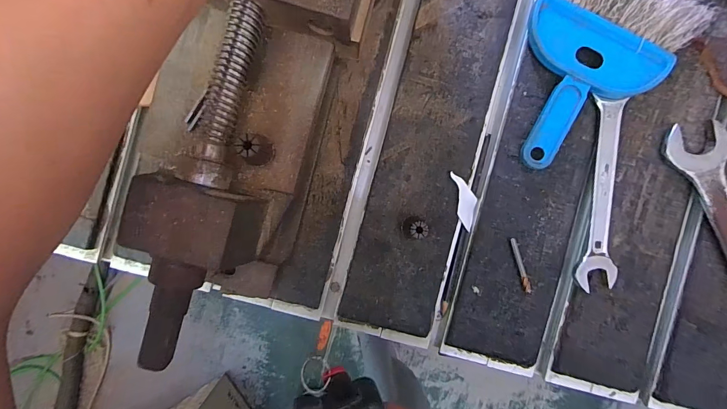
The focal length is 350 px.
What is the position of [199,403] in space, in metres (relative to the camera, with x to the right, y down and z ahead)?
(-0.418, 0.506, 0.902)

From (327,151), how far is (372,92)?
65mm

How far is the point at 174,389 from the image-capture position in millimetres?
1096

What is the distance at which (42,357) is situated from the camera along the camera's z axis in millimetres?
1045

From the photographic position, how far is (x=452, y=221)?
0.31 meters

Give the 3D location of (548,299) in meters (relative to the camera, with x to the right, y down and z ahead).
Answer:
(0.165, 0.085, 0.315)

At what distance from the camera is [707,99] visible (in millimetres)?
319

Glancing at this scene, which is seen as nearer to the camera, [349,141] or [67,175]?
[67,175]

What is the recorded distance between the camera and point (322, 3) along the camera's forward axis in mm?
204

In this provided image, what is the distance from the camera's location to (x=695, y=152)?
1.043 ft

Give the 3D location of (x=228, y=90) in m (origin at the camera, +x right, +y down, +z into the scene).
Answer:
(-0.083, -0.070, 0.218)

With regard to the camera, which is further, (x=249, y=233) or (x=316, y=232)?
(x=316, y=232)

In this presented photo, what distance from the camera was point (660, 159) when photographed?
12.40 inches

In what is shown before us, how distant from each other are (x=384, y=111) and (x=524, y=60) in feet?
0.43

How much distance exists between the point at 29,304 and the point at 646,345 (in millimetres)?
1422

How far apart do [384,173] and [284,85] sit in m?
0.11

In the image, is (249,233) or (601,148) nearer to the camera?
(249,233)

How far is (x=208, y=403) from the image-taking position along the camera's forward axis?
0.92 meters

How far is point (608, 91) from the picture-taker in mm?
302

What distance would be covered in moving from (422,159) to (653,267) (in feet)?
0.76

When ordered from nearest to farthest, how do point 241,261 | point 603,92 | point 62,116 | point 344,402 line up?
point 62,116, point 241,261, point 344,402, point 603,92

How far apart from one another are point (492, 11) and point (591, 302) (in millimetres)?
271

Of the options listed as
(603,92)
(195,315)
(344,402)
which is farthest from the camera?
(195,315)
